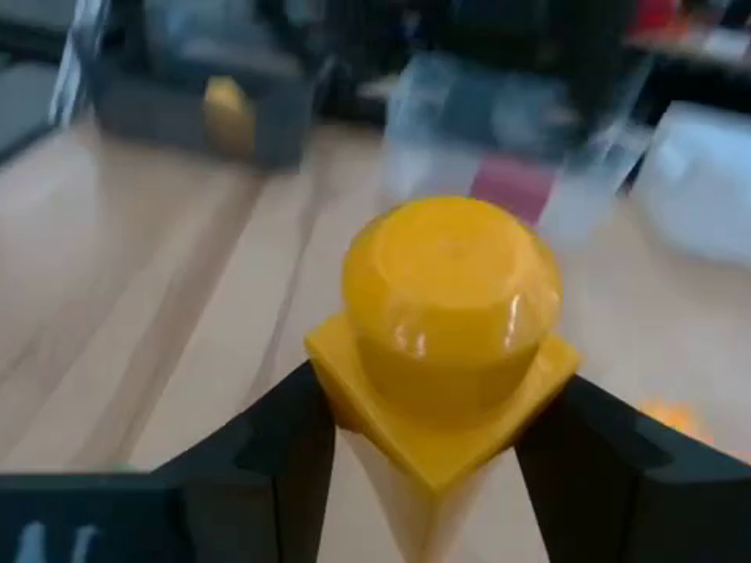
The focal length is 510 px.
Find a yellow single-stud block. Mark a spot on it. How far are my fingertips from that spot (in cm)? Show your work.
Where the fingertips would meet: pixel (414, 371), depth ≈ 10.9 cm
Yellow single-stud block: pixel (441, 358), depth ≈ 6.5 cm
Ahead = object depth - fingertip depth = 6.5 - 10.9 = -4.4 cm
Right of the fingertips ≈ -0.1 cm
Down from the fingertips ≈ -0.9 cm
Straight-line distance = √(ahead² + right² + down²) = √((-4.4)² + (-0.1)² + (-0.9)²) = 4.5 cm
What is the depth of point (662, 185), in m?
0.436
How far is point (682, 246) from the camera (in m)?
0.414
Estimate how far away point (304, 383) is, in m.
0.088
